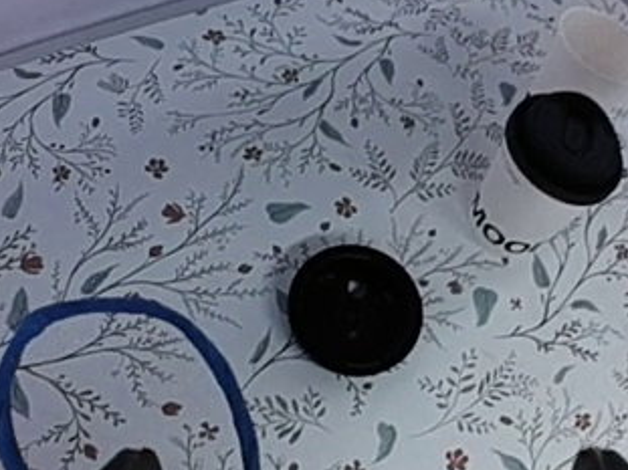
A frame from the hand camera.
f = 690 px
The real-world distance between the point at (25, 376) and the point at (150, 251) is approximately 12 cm.
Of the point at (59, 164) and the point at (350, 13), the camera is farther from the point at (350, 13).
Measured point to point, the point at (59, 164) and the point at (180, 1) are 20 cm apart.
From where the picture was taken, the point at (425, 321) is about 48 cm away.
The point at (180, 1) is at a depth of 58 cm.
